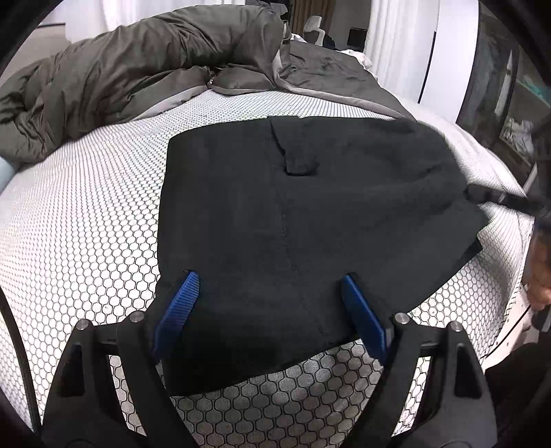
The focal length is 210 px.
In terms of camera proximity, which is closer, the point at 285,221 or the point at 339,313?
the point at 339,313

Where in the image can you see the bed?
(86,221)

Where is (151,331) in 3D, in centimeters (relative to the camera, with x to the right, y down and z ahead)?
(-4.4, 4.0, 6.1)

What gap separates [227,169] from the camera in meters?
0.200

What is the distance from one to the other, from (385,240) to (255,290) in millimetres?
109

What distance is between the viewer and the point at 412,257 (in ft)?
0.474

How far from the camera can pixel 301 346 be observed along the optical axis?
105 millimetres

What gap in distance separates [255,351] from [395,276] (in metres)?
0.110

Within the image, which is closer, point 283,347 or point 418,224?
point 283,347

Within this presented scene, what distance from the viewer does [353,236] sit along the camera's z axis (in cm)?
15.6

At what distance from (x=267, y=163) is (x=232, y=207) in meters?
0.065

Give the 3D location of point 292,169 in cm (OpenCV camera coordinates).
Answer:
(2.0, -4.9, 19.9)

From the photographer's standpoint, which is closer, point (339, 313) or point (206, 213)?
point (339, 313)

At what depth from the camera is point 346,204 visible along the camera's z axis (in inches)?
6.81

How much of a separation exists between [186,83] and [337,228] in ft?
1.888

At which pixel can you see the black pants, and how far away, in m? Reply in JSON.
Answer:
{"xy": [310, 221], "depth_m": 0.164}

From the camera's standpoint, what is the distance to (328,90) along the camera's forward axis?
20.70 inches

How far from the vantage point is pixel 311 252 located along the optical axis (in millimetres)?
147

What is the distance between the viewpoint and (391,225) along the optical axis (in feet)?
0.532
